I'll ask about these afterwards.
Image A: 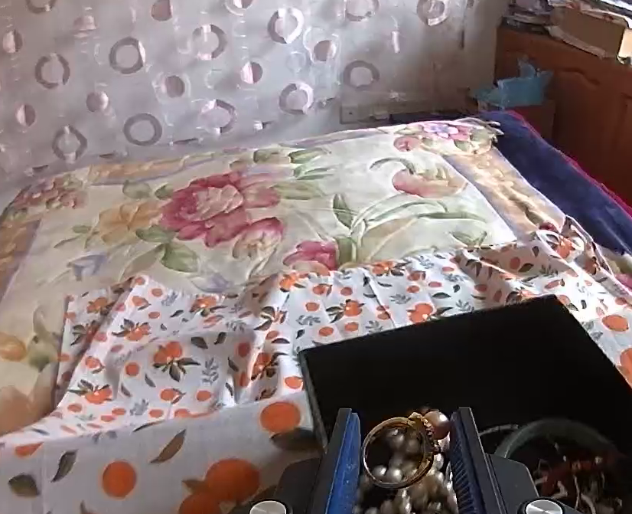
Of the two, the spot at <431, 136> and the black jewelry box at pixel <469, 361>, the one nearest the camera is the black jewelry box at pixel <469, 361>.
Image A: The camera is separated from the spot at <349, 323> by 2.2 feet.
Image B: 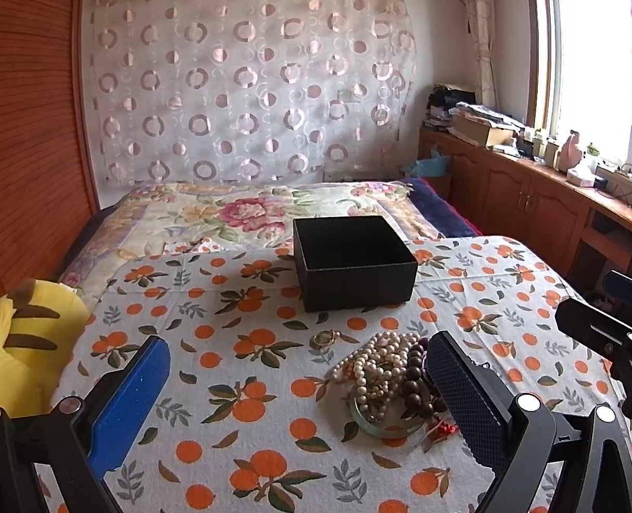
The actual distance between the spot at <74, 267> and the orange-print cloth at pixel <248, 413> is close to 2.7 feet.
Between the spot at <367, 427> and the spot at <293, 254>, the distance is 0.9 feet.
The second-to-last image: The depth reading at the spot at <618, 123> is 4.4 feet.
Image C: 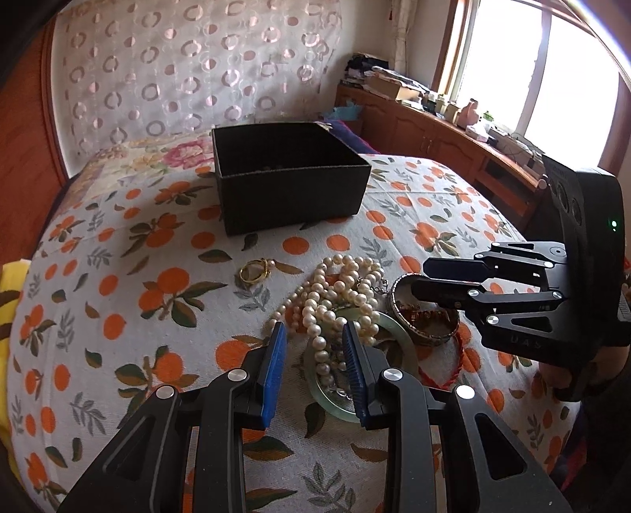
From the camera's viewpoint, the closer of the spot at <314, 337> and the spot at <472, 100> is the spot at <314, 337>.
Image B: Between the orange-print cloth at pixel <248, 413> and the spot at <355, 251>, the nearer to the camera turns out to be the orange-print cloth at pixel <248, 413>.
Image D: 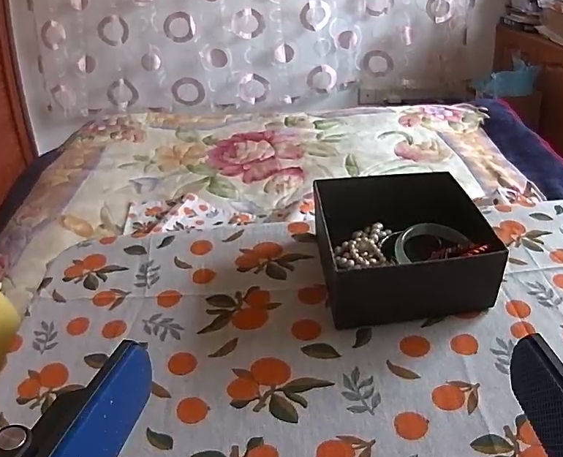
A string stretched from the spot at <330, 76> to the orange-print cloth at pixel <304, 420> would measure 6.8 feet.
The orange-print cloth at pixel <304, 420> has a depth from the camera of 0.9 feet.
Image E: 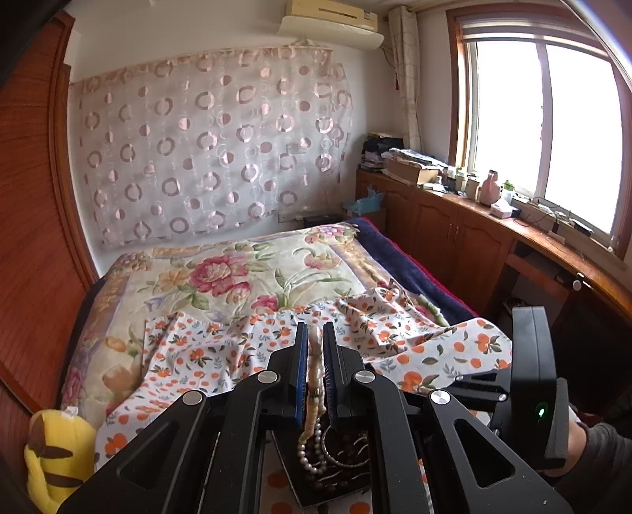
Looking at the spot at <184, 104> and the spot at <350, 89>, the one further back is the spot at <350, 89>.
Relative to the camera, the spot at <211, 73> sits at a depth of 4.0 feet.
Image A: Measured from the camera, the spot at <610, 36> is 4.2 feet away.
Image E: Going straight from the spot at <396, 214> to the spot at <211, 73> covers 5.9 feet.
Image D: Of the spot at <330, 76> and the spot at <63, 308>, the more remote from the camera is the spot at <330, 76>.
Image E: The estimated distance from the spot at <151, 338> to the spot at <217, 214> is 4.5 feet.
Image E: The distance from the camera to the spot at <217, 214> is 5.9 feet.
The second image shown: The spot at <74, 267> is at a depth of 2.4 feet.
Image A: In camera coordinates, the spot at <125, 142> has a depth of 6.0 feet.
